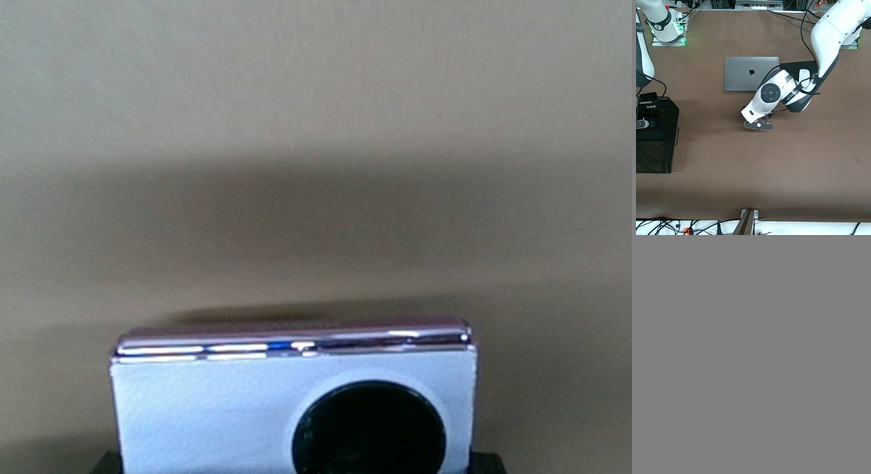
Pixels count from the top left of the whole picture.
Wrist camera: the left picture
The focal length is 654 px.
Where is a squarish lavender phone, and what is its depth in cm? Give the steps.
Position in the image: (296, 444)
Edge pixels: (124, 472), (464, 472)
Apparent size = 464 − 124 = 340 px
Physical size ≈ 7.1 cm
Depth = focal length × physical size / apparent size = 654 × 7.1 / 340 = 13.7 cm
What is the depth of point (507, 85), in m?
0.169
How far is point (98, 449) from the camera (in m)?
0.168
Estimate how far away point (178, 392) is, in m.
0.131
